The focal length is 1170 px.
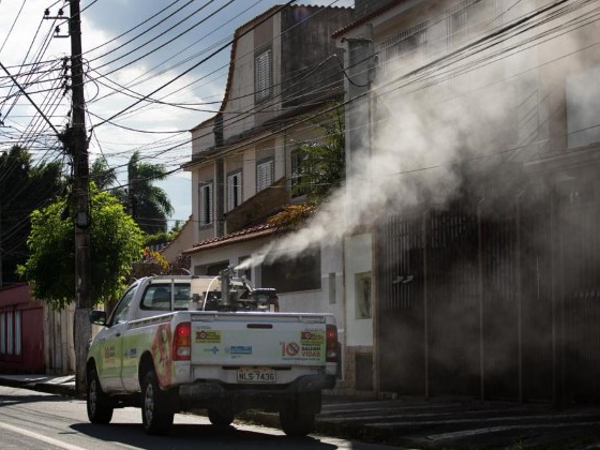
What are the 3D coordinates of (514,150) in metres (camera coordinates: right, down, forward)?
(3.42, -1.19, 18.70)

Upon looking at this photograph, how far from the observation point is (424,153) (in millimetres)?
21396

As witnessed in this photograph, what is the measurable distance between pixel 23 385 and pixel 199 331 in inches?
870

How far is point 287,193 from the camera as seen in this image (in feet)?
108

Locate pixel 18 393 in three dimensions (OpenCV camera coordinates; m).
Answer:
(-6.92, 4.15, 28.94)

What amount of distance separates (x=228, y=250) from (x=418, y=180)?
33.5 feet

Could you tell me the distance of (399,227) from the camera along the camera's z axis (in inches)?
839

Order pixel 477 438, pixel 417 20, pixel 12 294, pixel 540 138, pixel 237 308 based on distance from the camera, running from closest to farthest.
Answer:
1. pixel 477 438
2. pixel 237 308
3. pixel 540 138
4. pixel 417 20
5. pixel 12 294

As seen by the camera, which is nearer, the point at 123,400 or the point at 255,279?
the point at 123,400

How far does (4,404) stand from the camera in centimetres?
2260

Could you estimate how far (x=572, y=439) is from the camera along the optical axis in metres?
12.0

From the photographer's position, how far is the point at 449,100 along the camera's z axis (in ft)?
69.3

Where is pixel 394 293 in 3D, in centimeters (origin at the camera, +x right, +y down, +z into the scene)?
(174, 124, 2149)

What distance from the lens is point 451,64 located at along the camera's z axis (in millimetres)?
20613

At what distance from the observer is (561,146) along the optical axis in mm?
17779

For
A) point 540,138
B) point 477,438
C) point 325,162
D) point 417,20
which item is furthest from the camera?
point 325,162

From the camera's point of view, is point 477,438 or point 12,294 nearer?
point 477,438

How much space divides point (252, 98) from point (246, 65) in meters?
1.24

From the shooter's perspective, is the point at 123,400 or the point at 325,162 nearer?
the point at 123,400

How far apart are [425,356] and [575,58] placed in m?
5.77

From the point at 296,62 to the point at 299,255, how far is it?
10224mm

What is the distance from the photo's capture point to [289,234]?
25970 millimetres

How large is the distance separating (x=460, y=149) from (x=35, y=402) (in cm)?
1022
